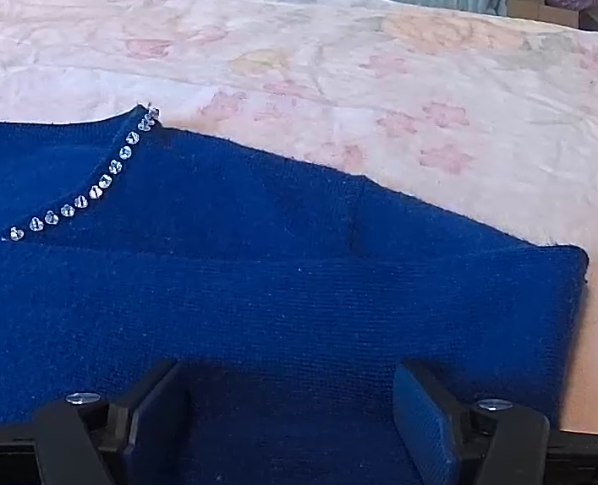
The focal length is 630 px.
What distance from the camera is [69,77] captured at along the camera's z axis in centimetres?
30.8

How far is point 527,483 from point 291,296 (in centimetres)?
10.4

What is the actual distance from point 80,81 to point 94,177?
10.8 cm

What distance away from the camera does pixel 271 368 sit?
156mm

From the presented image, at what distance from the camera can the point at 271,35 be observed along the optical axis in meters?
0.366

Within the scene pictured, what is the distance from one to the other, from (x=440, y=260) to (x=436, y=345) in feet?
0.102

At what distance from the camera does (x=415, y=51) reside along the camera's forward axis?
35.1cm

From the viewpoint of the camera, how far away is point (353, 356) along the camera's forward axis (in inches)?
6.19

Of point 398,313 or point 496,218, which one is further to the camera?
point 496,218

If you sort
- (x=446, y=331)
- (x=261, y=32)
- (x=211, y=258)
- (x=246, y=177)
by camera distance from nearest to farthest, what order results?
(x=446, y=331) < (x=211, y=258) < (x=246, y=177) < (x=261, y=32)

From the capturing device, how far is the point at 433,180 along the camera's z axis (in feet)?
0.789

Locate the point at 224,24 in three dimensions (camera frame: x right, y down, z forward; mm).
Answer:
(-47, -138, 383)

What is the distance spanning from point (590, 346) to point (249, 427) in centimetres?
10.1

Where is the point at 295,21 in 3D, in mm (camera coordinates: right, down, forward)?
(-2, -143, 392)

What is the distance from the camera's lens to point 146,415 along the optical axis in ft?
0.342

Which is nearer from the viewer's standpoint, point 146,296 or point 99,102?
point 146,296

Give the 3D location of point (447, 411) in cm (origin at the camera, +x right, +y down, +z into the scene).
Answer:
(2.5, 2.8, 10.1)

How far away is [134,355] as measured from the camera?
0.514ft

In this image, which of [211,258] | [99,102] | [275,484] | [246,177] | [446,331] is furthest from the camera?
[99,102]

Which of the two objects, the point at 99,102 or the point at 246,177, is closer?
the point at 246,177

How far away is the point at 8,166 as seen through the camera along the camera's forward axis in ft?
0.774

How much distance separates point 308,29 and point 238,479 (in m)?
0.311

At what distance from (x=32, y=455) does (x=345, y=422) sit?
7.9 centimetres
